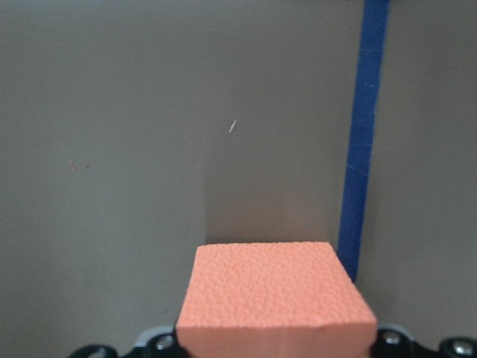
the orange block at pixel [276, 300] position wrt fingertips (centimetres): right: 0, up: 2, back: 5
